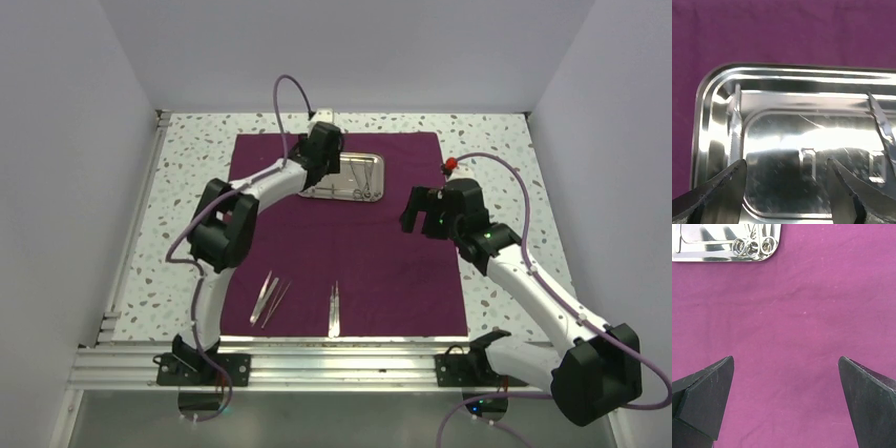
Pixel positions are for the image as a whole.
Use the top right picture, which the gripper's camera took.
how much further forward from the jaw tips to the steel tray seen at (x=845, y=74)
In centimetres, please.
Along the gripper's pointing direction, the steel tray seen at (x=845, y=74) lies ahead of the fingertips by 8.7 cm.

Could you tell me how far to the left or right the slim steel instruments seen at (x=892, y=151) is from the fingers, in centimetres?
Measured left/right from the fingertips, the slim steel instruments seen at (x=892, y=151) sits 8.6 cm right.

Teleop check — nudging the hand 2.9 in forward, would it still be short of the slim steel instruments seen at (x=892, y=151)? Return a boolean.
False

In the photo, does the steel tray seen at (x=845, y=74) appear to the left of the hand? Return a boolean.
False

